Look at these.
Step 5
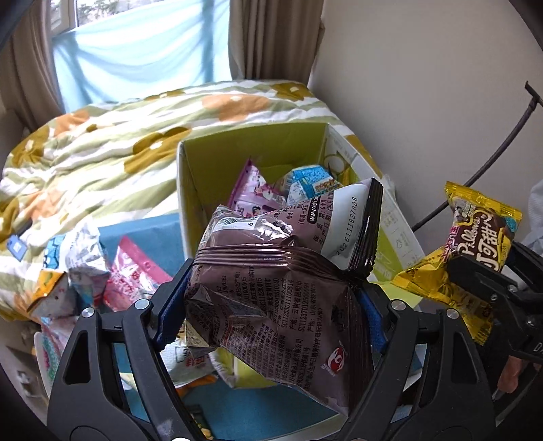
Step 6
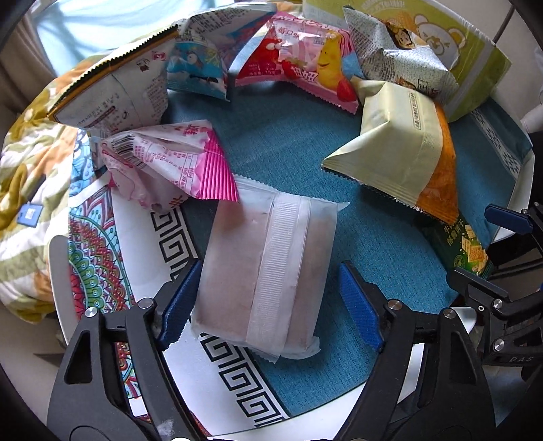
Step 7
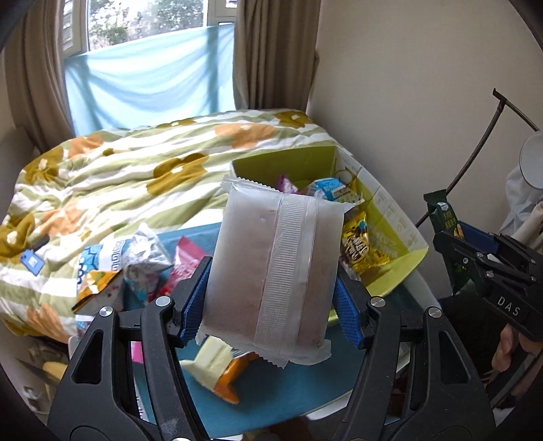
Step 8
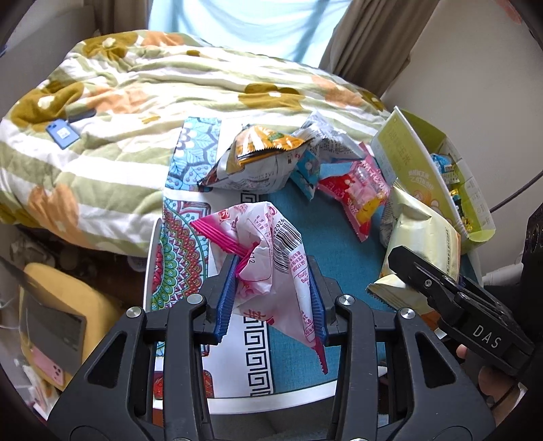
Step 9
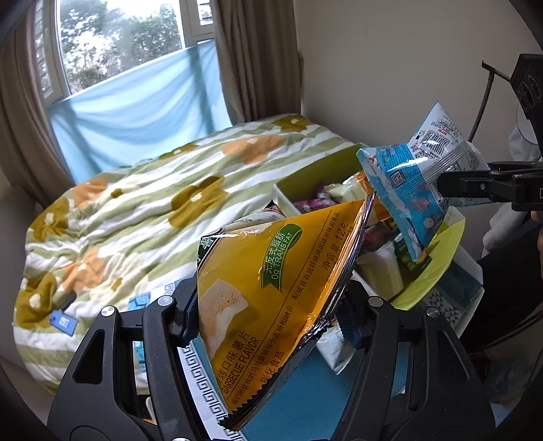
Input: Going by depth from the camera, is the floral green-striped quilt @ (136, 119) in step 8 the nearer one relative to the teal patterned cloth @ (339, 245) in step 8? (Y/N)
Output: N.
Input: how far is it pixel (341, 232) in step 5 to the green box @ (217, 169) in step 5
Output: About 25.8 centimeters.
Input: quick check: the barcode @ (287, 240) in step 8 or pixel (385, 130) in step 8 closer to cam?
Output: The barcode @ (287, 240) in step 8.
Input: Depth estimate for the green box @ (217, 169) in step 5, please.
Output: About 30.1 centimeters.
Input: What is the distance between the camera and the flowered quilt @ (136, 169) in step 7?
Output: About 73.5 centimeters.
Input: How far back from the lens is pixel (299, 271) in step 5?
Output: About 6.6 centimeters.
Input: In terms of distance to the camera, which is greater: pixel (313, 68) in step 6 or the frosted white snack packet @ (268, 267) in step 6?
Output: Pixel (313, 68) in step 6.
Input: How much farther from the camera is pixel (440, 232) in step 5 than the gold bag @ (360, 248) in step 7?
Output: 23.6 centimeters.
